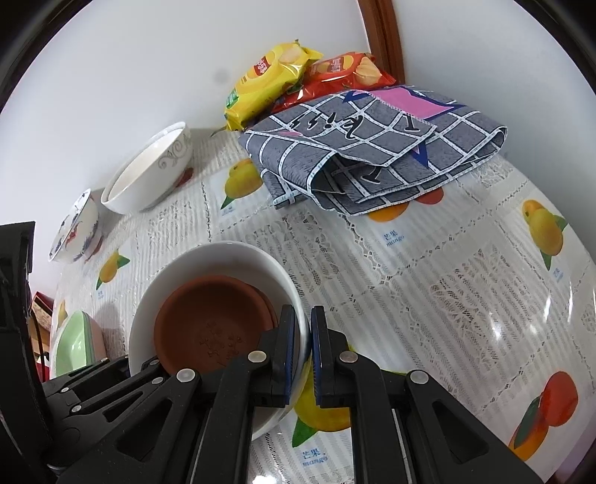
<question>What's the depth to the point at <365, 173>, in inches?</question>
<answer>7.2 inches</answer>
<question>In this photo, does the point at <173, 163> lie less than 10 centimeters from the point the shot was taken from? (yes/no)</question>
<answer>no</answer>
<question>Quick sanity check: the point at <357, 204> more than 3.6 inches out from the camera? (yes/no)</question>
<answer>yes</answer>
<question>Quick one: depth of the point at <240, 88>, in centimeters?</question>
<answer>28.9 centimeters</answer>
